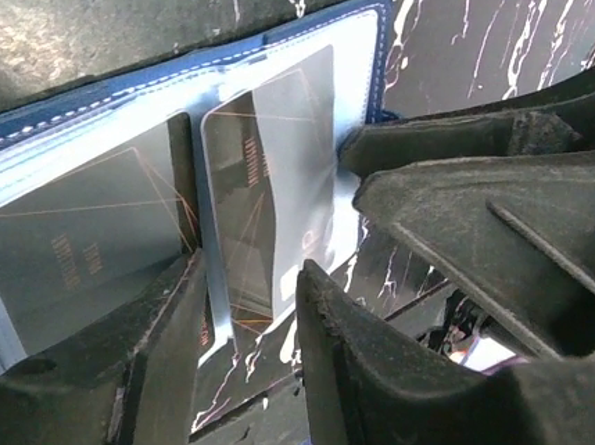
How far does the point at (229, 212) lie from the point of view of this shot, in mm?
144 mm
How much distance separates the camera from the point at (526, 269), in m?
0.16 m
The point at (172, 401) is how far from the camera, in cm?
9 cm
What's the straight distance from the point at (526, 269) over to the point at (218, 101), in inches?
4 in
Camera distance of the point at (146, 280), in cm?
13 cm
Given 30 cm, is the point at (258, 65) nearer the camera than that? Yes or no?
yes
